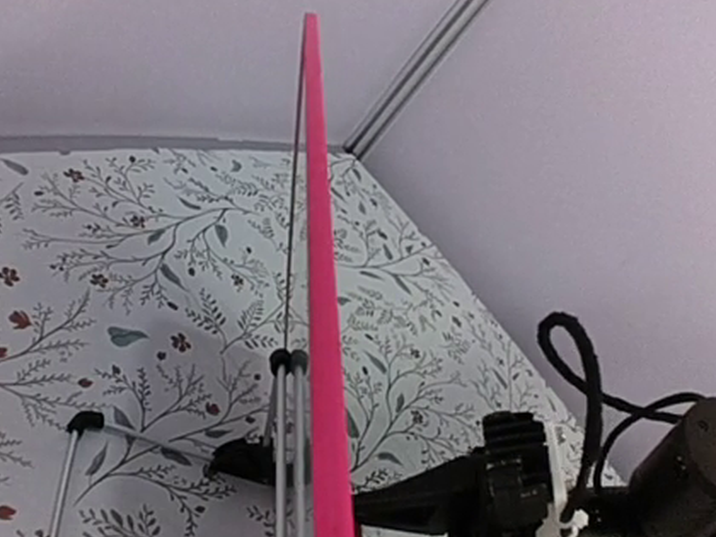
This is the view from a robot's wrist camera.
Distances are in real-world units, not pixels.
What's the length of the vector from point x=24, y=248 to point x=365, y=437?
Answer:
About 321 mm, straight-line.
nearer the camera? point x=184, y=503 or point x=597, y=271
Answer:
It's point x=184, y=503.
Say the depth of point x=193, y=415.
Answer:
Somewhere near 395 mm.
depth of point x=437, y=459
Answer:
522 mm or so.
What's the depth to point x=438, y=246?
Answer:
Approximately 913 mm.
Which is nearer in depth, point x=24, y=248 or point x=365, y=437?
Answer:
Point x=24, y=248, I think.
